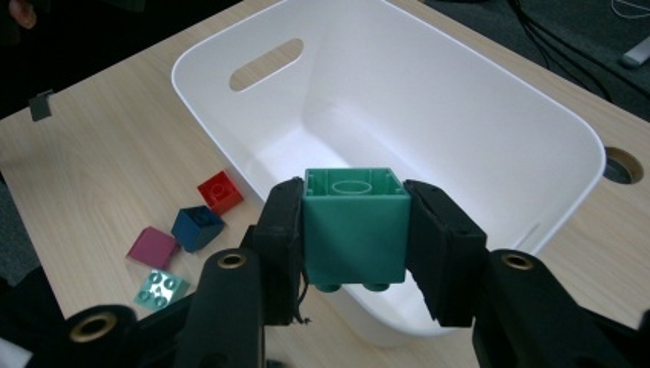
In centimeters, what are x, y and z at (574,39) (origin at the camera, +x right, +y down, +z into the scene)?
(107.7, -62.4, 142.4)

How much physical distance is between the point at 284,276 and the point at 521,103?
0.741 ft

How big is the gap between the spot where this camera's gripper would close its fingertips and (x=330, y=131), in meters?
0.282

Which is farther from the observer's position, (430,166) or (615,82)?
(615,82)

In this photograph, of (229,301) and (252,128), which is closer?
(229,301)

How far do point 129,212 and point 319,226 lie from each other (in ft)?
1.079

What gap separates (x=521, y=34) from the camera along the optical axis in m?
1.451

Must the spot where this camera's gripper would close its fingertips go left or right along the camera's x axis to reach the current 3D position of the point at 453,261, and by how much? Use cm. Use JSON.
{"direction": "right", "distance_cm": 1.9}

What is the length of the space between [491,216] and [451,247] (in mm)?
252

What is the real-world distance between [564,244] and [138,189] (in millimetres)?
439

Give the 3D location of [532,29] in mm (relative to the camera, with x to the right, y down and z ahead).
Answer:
(920, -679, 1457)

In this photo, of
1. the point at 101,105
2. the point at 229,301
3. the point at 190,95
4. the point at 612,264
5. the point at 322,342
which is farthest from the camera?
the point at 101,105

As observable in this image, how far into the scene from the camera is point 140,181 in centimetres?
36.8

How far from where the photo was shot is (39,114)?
0.424m

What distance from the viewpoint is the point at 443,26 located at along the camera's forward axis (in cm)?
49.1

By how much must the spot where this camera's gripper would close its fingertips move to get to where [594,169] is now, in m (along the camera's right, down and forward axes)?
(0.147, -0.015, 0.078)

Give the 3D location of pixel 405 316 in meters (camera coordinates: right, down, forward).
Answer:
(0.069, 0.112, 0.281)

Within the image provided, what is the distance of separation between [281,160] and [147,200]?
0.487ft

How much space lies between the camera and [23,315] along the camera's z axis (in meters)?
0.359

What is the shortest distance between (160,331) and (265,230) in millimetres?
28

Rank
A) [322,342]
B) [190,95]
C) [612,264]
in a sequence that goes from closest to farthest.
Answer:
[190,95]
[322,342]
[612,264]

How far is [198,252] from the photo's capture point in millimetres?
324

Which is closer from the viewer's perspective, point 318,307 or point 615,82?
point 318,307

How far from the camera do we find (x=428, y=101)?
0.980ft

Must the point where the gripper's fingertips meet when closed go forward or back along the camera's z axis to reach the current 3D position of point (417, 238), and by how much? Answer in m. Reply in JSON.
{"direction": "back", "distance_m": 0.027}

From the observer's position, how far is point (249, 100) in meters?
0.320

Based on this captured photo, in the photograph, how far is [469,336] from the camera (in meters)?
0.277
